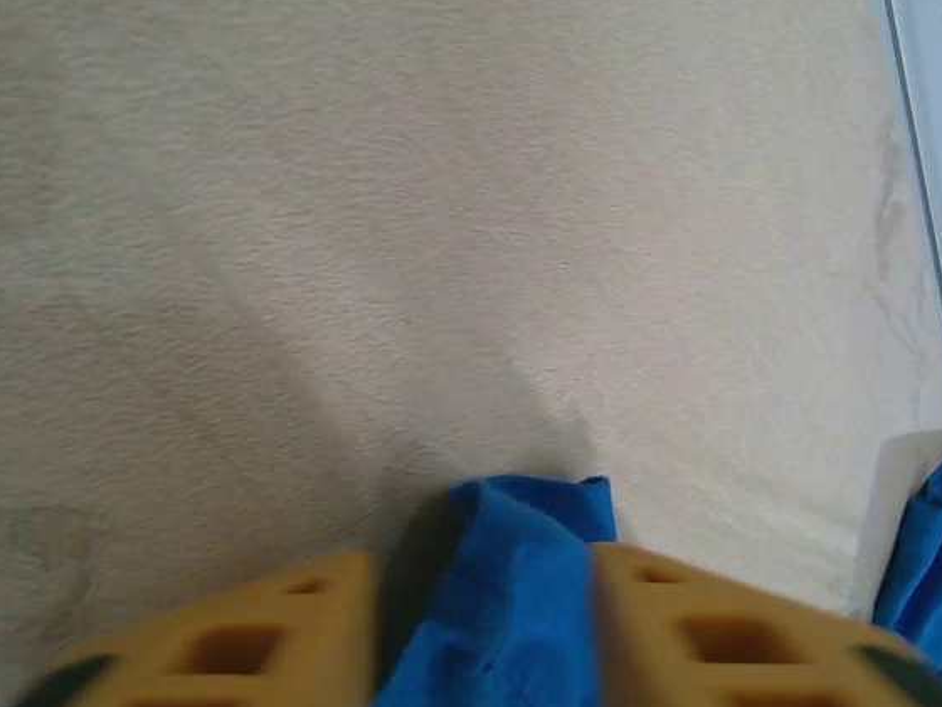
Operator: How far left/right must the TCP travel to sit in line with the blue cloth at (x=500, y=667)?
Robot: 0.004 meters to the right
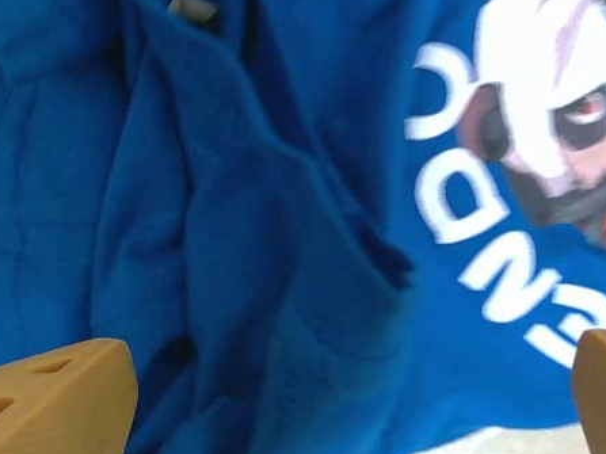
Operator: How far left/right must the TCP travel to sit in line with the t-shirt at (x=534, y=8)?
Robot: 0.061 meters to the right
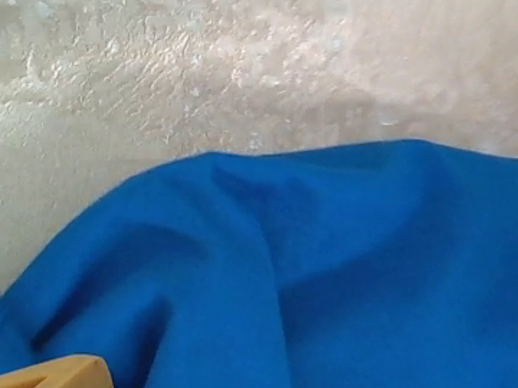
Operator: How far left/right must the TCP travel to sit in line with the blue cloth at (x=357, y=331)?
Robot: 0.003 meters to the right
